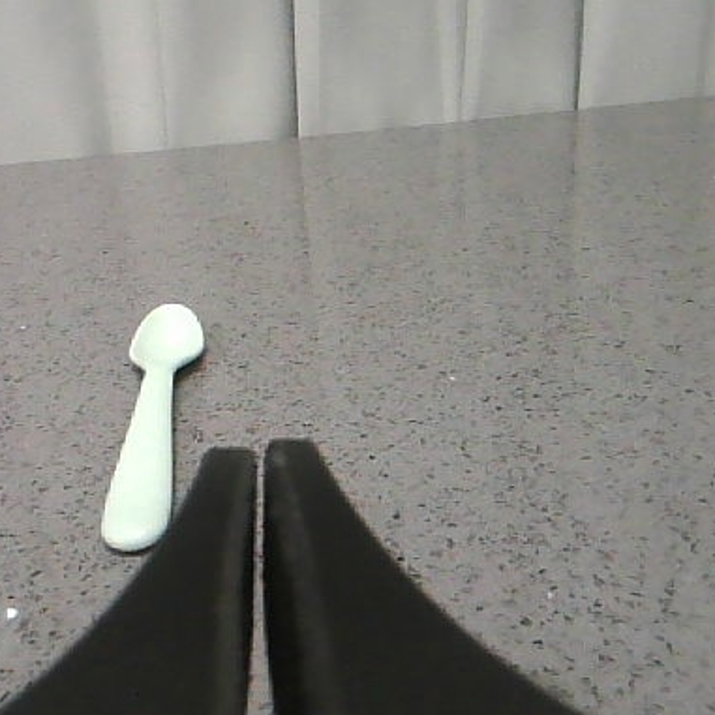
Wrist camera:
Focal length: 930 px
<question>State the lateral offset of the spoon at (167, 340) with respect to the gripper tips.</question>
<answer>3.3 centimetres to the left</answer>
<question>How far to go forward till I'm level with the spoon at (167, 340)?</question>
<answer>about 26.7 centimetres</answer>
